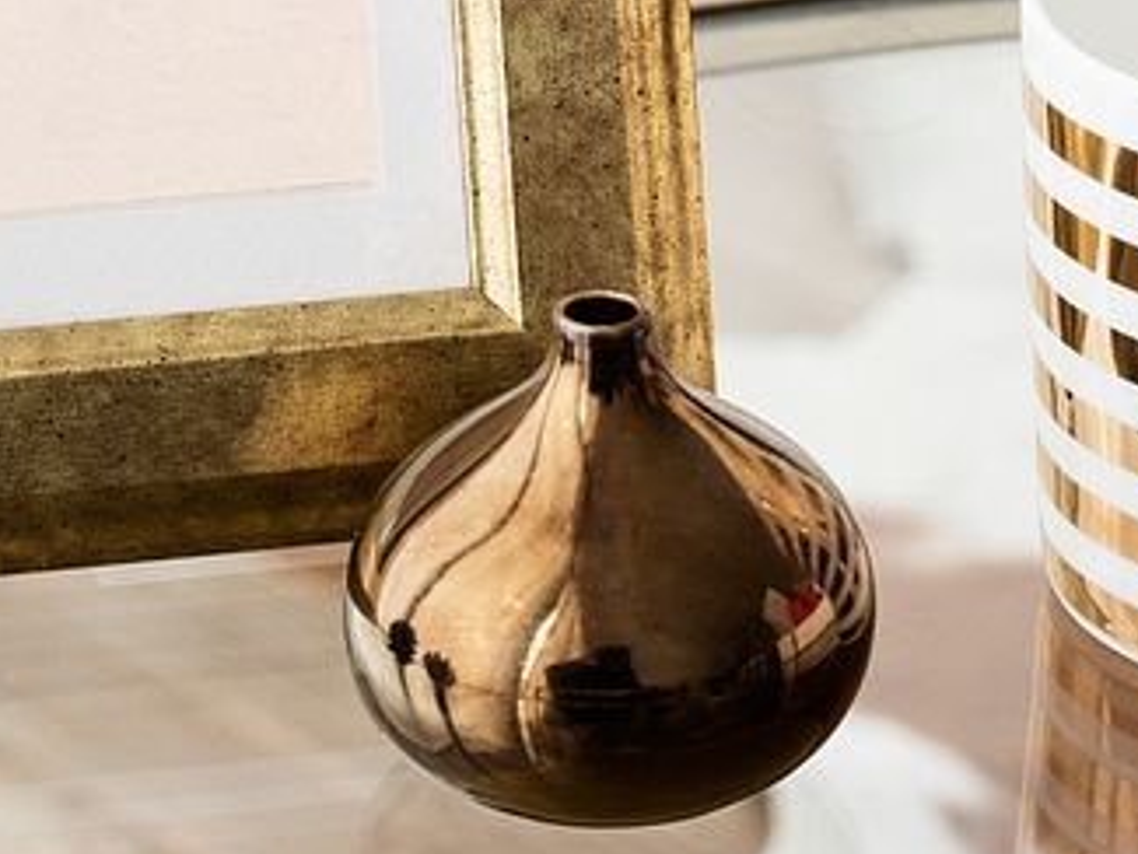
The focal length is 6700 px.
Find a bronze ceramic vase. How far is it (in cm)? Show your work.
Position in the image: (607, 589)
Opposite edges: (348, 582), (866, 603)
Size in the image = sqrt((866 - 348)**2 + (603 - 582)**2) = 518 px
Physical size ~ 6.9 cm
Depth = focal length * physical size / size in the image = 6700 * 6.9 / 518 = 89.2 cm
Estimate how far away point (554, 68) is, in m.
0.959
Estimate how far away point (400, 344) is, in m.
0.960
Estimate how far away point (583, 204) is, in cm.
96.2
